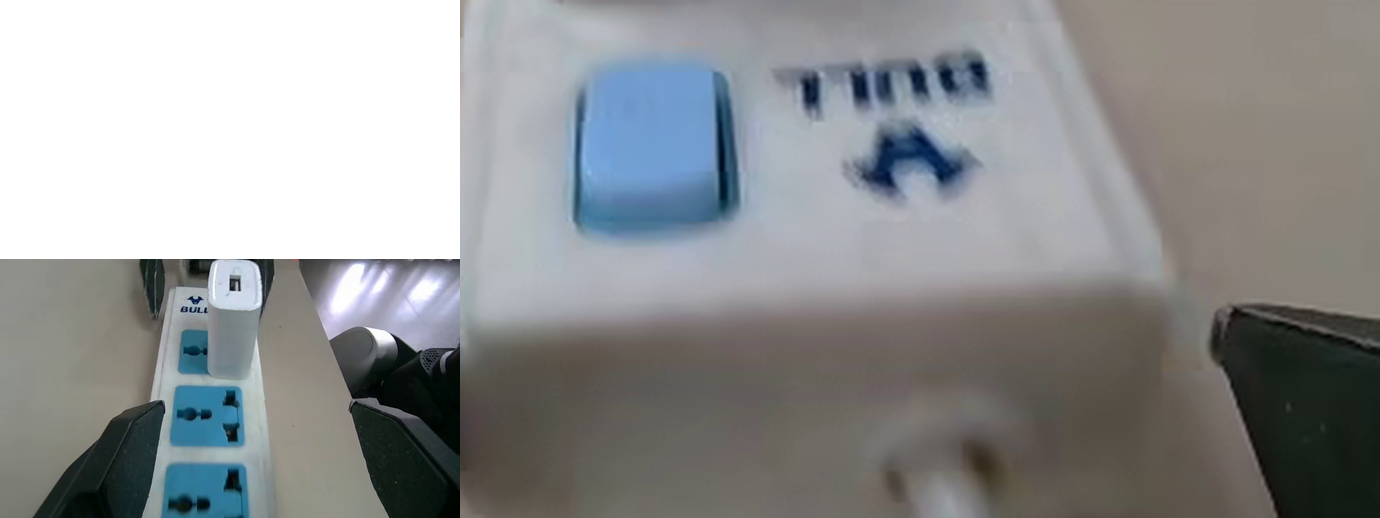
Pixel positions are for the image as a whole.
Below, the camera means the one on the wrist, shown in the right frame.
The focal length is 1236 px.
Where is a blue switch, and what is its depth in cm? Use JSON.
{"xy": [645, 145], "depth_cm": 9.5}
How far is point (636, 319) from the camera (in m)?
0.087
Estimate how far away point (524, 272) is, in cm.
8.9
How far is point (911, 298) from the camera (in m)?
0.089
